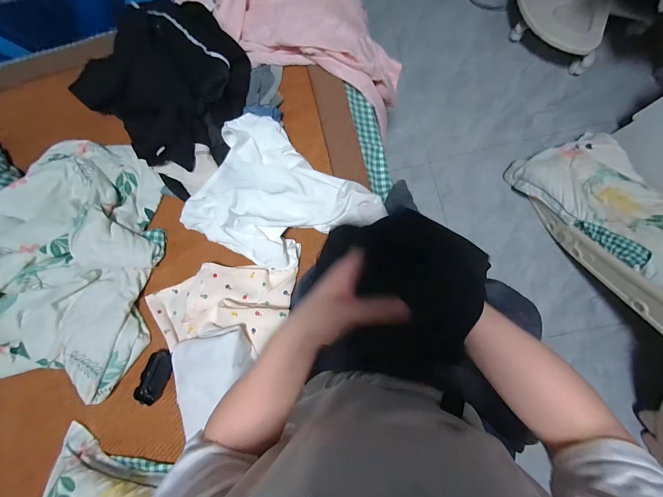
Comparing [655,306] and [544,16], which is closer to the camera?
[655,306]

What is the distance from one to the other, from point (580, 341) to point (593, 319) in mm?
96

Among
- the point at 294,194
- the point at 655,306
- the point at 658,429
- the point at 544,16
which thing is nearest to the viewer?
the point at 294,194

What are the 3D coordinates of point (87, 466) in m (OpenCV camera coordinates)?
(-0.510, 0.456, 0.582)

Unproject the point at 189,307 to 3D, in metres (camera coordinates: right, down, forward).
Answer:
(-0.309, 0.128, 0.604)

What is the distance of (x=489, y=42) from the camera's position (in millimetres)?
1263

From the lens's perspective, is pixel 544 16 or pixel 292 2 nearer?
pixel 292 2

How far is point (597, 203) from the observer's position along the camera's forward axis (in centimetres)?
95.3

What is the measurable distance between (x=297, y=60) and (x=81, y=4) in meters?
0.845

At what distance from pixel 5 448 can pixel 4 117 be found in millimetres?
802

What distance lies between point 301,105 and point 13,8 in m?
1.076

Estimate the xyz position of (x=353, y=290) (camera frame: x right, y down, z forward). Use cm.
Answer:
(2.2, 4.2, 27.8)

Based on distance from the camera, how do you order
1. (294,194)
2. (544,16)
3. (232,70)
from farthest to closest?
(544,16) → (232,70) → (294,194)

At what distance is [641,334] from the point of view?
2.883 feet

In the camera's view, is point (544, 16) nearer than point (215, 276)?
No

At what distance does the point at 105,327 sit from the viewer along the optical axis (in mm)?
603

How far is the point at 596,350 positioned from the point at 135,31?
1709 millimetres

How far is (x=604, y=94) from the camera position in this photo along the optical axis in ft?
3.690

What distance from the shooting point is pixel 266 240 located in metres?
0.598

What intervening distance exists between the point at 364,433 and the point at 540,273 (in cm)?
112.7

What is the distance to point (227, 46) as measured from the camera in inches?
26.64

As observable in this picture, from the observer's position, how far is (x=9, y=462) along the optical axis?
2.064 feet

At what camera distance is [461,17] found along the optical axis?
1.310 metres
